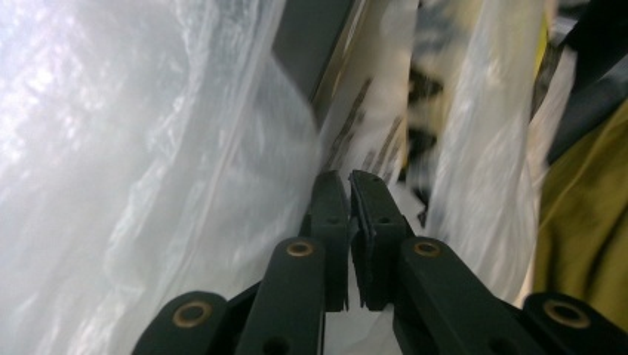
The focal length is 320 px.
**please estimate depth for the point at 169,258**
10.0cm

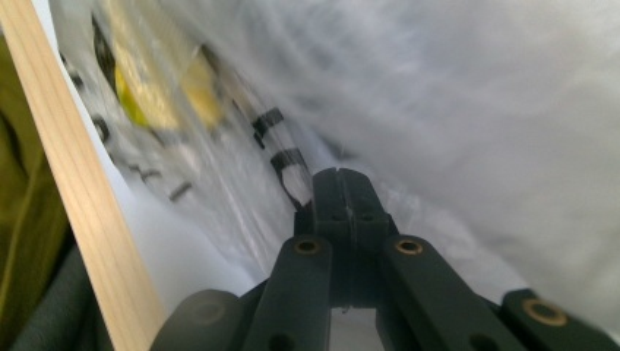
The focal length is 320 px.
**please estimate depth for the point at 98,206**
13.8cm

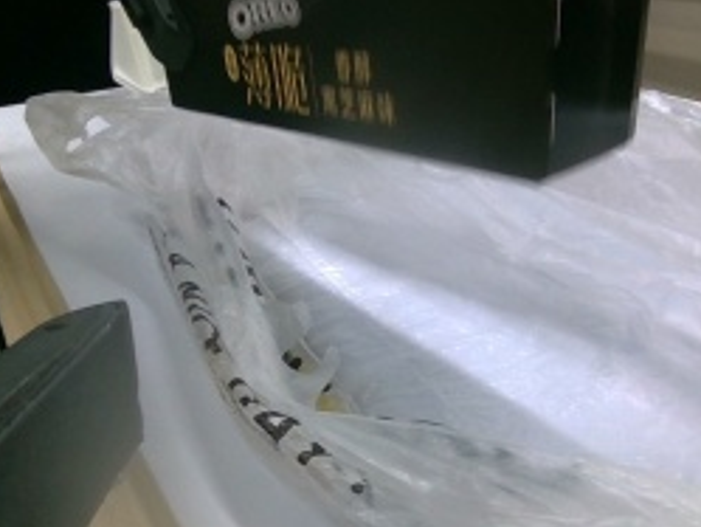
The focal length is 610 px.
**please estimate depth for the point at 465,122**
15.8cm

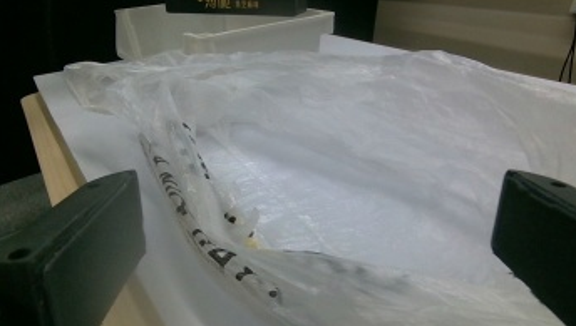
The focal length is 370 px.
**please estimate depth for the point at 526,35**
133.3cm

